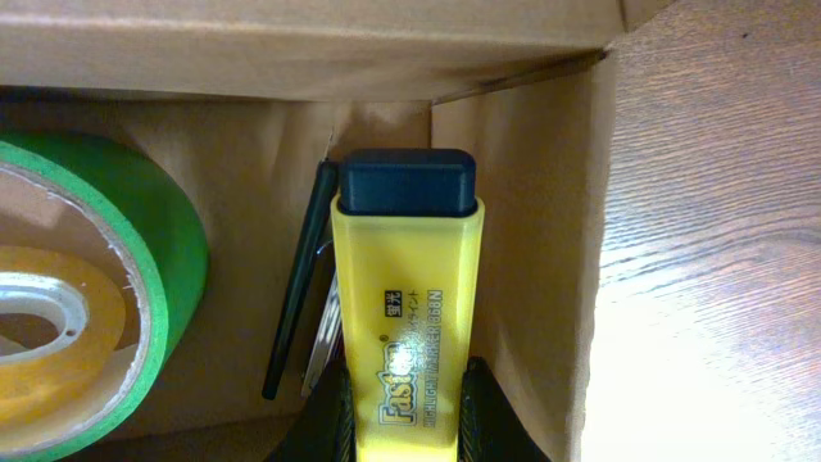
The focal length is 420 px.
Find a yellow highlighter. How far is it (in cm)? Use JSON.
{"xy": [406, 205], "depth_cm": 7.1}
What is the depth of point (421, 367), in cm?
8.1
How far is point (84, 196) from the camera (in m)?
0.100
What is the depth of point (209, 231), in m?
0.155
